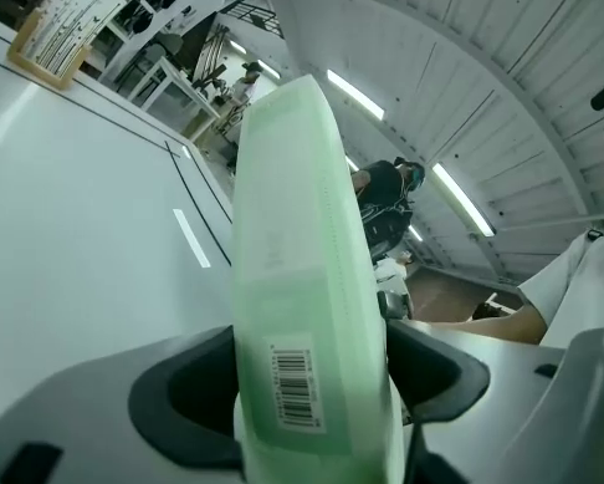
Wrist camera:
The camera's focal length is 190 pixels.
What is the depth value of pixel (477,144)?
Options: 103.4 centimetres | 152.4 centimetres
152.4 centimetres
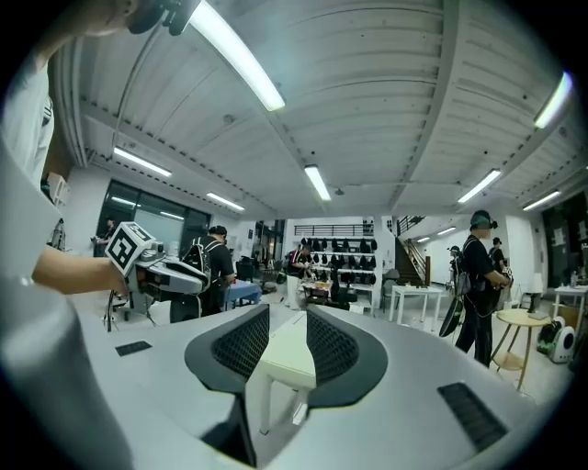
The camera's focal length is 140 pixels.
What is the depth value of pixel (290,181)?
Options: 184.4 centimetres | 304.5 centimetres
304.5 centimetres
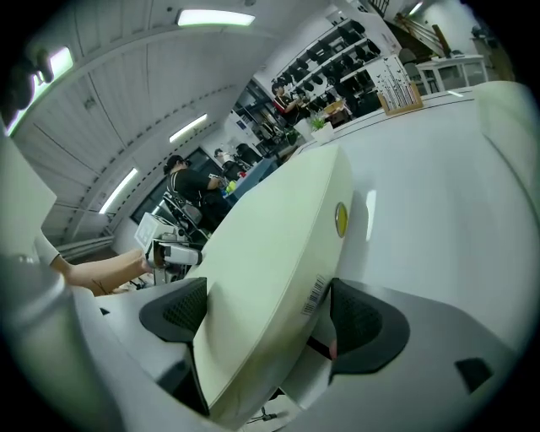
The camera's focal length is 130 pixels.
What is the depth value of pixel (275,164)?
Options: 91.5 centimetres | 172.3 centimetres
172.3 centimetres
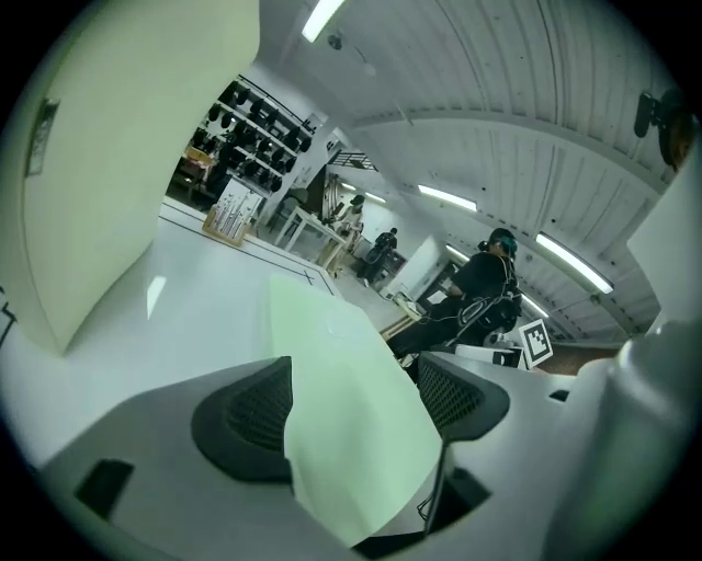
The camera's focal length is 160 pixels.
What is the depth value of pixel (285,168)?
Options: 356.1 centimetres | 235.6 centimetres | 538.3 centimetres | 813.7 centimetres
235.6 centimetres
